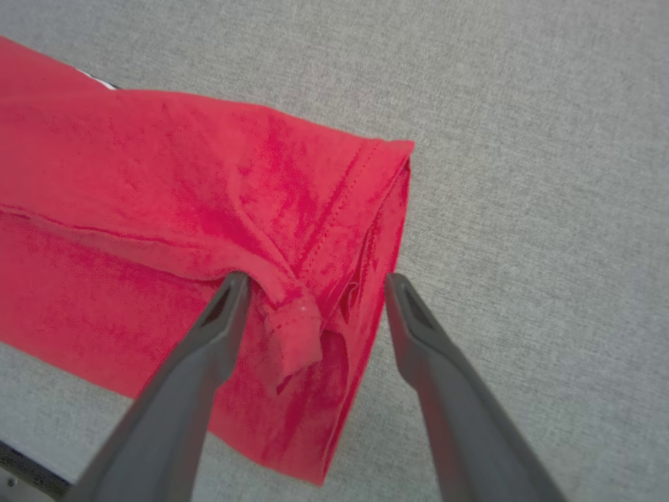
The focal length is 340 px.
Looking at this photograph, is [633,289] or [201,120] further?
[633,289]

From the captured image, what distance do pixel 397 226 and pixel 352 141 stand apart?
4.0 centimetres

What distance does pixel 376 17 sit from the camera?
0.560 ft

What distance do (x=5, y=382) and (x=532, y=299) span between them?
0.242m

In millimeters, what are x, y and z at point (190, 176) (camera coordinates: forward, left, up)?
(130, 56, 29)

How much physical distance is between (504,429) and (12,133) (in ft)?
0.663

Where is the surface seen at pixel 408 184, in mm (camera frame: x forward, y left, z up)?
(151, -31, 29)

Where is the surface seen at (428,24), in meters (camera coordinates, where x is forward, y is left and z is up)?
(0.172, -0.047, 0.113)

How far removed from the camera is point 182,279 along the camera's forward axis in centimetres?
13.7

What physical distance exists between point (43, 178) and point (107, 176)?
2.8 cm

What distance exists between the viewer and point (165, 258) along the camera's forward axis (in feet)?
0.417

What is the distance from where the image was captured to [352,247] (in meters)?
0.128

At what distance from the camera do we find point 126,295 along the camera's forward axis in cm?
13.8

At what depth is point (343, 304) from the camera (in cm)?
13.1

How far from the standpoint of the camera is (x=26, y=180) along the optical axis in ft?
0.426

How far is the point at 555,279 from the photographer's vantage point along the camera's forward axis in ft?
0.492

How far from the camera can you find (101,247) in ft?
0.430

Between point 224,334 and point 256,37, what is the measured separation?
153mm

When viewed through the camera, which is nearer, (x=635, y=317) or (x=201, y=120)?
(x=201, y=120)

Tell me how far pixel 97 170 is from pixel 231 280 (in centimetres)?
8.8
